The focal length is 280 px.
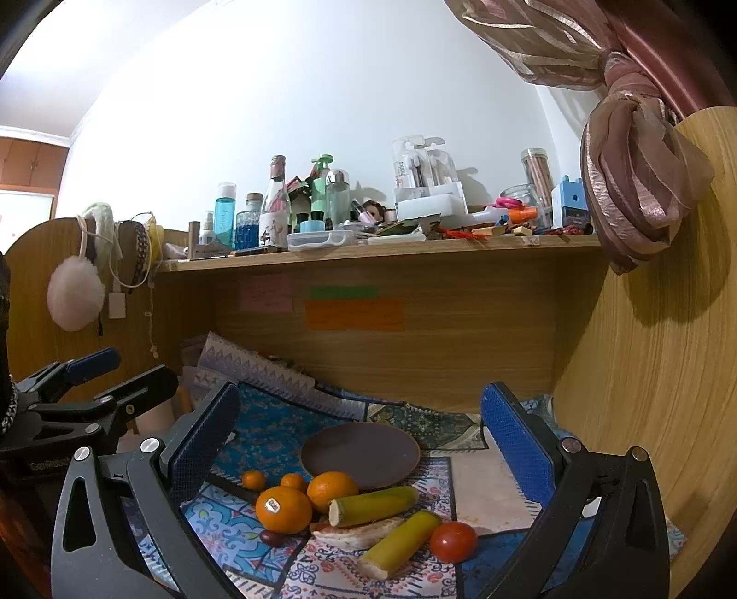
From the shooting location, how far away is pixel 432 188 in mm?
464

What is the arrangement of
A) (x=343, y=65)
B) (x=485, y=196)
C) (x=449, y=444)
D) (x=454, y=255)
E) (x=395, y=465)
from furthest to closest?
1. (x=343, y=65)
2. (x=485, y=196)
3. (x=449, y=444)
4. (x=395, y=465)
5. (x=454, y=255)

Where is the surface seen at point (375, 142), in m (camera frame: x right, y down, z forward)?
(0.029, -0.349, 0.539)

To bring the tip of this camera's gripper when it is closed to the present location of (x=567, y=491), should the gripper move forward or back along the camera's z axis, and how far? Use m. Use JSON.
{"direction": "back", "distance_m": 0.087}

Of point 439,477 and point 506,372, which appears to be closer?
point 439,477

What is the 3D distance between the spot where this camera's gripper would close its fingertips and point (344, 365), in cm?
46.2

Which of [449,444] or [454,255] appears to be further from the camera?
[449,444]

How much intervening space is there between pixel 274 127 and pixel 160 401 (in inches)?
27.68

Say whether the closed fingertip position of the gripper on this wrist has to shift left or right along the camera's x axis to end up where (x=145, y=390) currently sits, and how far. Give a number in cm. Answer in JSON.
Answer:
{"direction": "left", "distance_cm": 10.7}

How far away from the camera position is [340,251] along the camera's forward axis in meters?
0.339

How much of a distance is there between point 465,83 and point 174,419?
0.942m

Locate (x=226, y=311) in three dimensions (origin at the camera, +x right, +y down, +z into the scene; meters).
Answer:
(-0.332, 0.015, 0.646)

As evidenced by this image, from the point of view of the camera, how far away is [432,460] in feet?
1.330

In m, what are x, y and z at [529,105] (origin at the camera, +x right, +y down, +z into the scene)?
(0.378, -0.448, 0.436)

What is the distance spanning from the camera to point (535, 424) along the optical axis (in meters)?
0.072

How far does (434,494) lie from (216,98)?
1.124m

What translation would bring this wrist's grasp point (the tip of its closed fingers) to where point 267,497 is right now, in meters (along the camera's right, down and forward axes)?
(-0.107, 0.181, 0.125)

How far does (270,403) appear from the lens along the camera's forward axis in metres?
0.490

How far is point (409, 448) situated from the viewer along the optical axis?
1.392ft

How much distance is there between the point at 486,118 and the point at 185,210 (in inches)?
32.40

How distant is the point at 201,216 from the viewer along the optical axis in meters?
0.669

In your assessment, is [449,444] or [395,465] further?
[449,444]

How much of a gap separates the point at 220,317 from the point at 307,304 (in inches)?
9.85

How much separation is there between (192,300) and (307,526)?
52.7 cm

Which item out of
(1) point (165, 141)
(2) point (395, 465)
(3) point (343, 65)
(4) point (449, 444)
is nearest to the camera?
(2) point (395, 465)

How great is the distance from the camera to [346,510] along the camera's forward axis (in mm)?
245

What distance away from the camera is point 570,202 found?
30.3 cm
